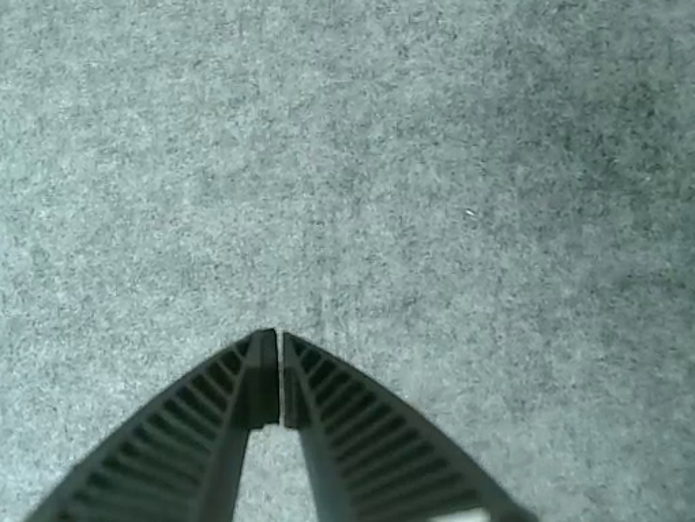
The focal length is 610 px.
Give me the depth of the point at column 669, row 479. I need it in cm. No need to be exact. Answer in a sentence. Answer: From the viewpoint of this photo, the point at column 669, row 479 is 27 centimetres away.
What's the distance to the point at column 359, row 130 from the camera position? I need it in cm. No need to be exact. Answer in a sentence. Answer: The point at column 359, row 130 sits 29 centimetres from the camera.
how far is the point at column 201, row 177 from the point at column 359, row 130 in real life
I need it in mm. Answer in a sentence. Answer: A straight line from the point at column 359, row 130 to the point at column 201, row 177 would be 83 millimetres long.
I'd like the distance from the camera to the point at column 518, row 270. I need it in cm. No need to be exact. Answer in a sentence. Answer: The camera sees the point at column 518, row 270 at a depth of 28 centimetres.
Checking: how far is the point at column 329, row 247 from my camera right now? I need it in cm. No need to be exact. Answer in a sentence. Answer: From the viewpoint of this photo, the point at column 329, row 247 is 29 centimetres away.
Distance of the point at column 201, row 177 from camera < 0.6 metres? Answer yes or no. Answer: Yes
